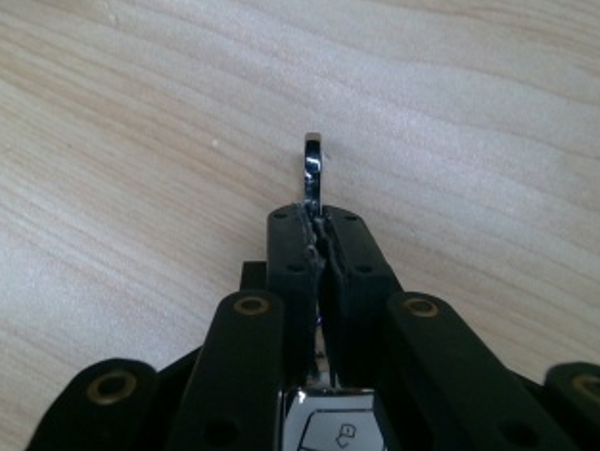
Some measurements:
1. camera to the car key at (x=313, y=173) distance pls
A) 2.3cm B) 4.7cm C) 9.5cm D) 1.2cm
C
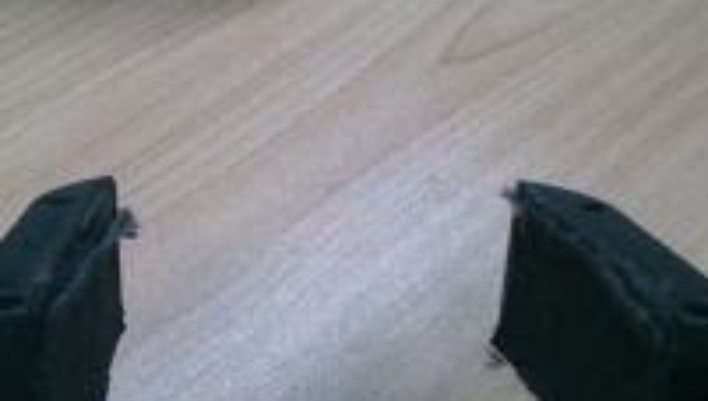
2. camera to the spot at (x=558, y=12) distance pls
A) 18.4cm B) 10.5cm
A
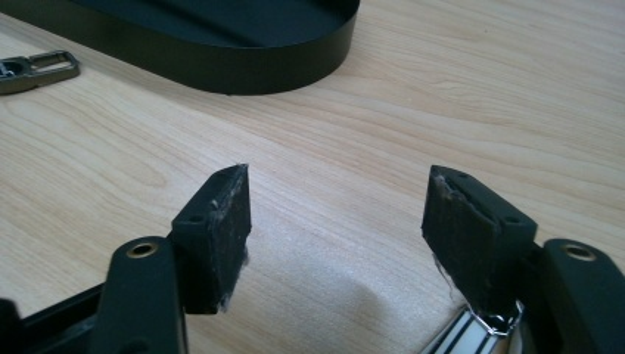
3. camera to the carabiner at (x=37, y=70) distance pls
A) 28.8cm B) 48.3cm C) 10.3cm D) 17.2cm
D
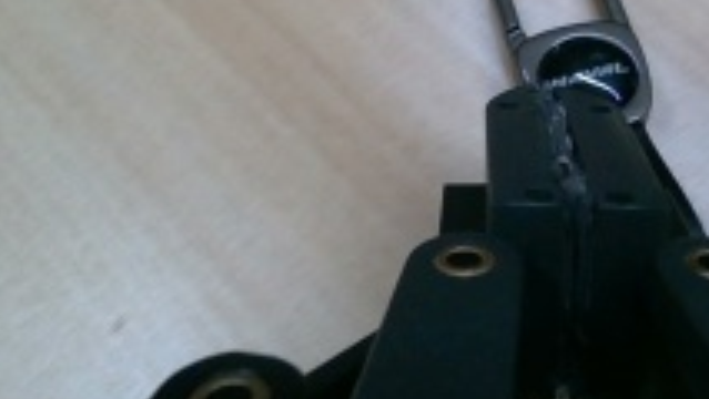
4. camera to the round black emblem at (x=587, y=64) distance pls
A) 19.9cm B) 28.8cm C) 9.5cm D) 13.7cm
C
